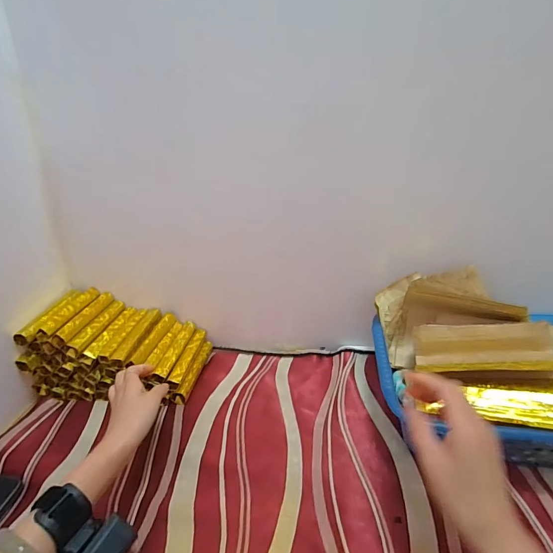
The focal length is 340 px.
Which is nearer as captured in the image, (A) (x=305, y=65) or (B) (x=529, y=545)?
(B) (x=529, y=545)

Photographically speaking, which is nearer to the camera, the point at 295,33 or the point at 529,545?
the point at 529,545

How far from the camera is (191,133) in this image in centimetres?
99.3

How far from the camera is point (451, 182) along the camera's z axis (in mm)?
899

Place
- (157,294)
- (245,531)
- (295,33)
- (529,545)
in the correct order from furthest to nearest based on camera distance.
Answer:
(295,33) > (157,294) > (245,531) > (529,545)

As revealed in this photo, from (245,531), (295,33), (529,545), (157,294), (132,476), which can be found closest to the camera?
(529,545)

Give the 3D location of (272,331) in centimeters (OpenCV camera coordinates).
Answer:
(-0.9, 10.8, 67.6)

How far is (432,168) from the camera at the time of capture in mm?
948

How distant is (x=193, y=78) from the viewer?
0.94m

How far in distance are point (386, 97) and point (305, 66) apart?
0.831ft

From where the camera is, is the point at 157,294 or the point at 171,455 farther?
the point at 157,294

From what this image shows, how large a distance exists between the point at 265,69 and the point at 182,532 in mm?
1085

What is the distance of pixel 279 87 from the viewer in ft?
3.35

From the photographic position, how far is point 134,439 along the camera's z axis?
377 millimetres

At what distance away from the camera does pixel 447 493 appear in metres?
0.27

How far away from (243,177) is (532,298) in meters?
0.83

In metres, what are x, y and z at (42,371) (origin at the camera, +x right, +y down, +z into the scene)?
(-0.370, 0.150, 0.535)

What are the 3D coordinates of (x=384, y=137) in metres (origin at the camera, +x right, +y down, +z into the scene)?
(0.321, -0.417, 1.010)

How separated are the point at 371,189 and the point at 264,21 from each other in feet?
1.84

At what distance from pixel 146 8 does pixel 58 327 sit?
2.546 ft

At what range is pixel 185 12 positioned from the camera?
33.74 inches

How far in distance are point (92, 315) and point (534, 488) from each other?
0.64 metres

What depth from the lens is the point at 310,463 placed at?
1.379 ft
